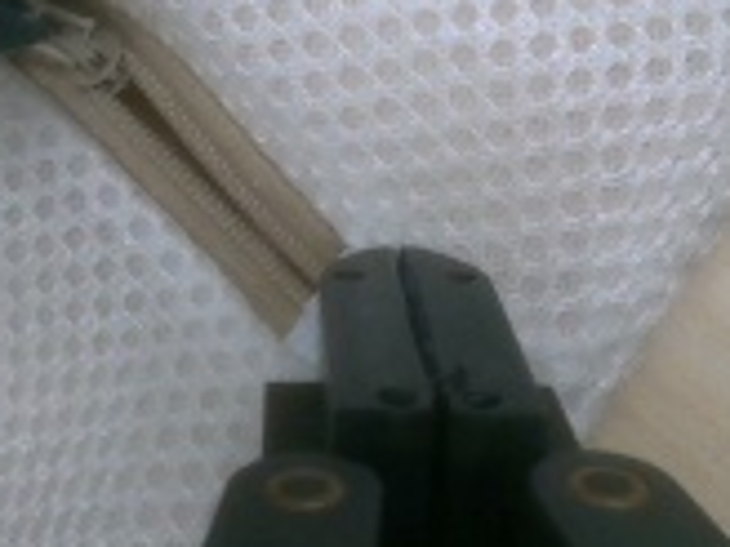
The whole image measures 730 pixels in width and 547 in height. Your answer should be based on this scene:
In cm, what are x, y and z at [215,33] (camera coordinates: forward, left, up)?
(11.5, 1.8, 2.9)

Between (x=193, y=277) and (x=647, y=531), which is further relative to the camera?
(x=193, y=277)

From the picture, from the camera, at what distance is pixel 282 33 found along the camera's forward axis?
0.373ft

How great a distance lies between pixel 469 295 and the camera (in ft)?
0.286

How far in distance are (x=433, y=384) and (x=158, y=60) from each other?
0.211 ft

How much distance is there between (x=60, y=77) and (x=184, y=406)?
0.042 meters

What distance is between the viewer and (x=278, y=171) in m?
0.114

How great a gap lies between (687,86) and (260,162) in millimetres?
49

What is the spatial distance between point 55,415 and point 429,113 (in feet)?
0.188

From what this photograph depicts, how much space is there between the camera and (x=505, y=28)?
0.365 feet

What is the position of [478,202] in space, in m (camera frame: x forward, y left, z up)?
(0.111, -0.013, 0.008)

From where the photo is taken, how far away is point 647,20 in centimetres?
11.0

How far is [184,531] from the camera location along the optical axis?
10.4cm

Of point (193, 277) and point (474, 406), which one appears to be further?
point (193, 277)

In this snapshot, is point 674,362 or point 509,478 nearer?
point 509,478

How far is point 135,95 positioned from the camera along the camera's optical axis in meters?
0.116

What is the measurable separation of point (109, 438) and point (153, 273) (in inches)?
0.80

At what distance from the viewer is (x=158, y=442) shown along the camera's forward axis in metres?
0.110

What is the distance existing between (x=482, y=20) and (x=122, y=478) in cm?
6.7

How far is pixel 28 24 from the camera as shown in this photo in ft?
0.305

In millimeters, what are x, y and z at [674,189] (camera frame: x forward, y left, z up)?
(109, -34, 9)
